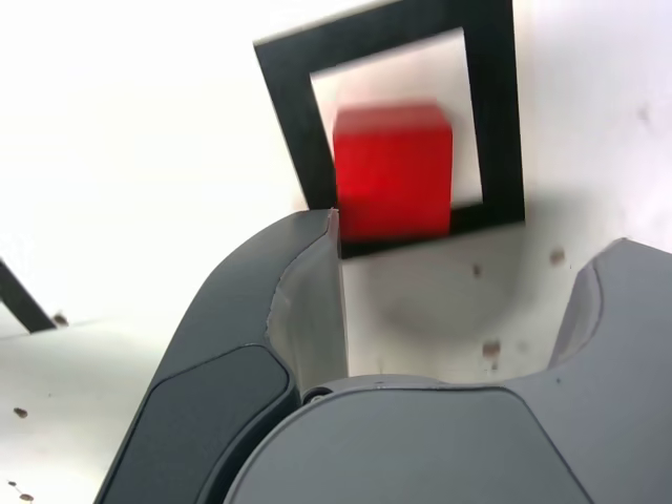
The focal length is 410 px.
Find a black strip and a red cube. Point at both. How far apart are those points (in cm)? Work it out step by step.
Black strip: at (15, 296), depth ≈ 23.2 cm
Red cube: at (393, 151), depth ≈ 13.8 cm
Difference across the image ≈ 21.0 cm
Depth difference = 23.2 - 13.8 = 9.4 cm
Straight-line distance = √(difference across the image² + depth difference²) = √(21.0² + 9.4²) = 23.0 cm
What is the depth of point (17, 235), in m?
0.211
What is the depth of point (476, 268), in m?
0.207
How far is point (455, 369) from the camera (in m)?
0.243
